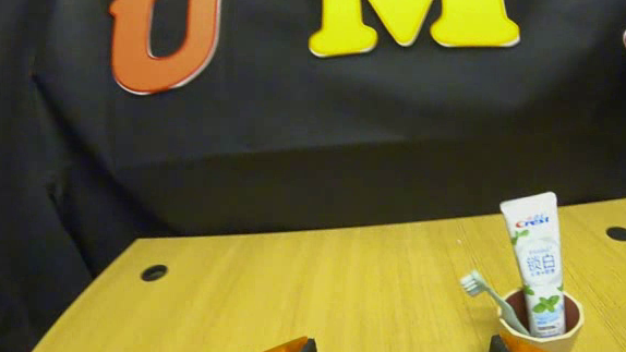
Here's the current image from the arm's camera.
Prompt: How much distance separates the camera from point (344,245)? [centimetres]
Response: The depth is 53.0 cm.

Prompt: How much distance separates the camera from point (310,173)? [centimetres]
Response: The depth is 55.0 cm.

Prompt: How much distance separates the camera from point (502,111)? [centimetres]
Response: The depth is 45.6 cm.

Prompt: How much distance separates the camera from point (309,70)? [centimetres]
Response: The depth is 49.8 cm.

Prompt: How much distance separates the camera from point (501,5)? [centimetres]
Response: The depth is 40.3 cm.

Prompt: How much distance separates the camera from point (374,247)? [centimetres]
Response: The depth is 50.6 cm.

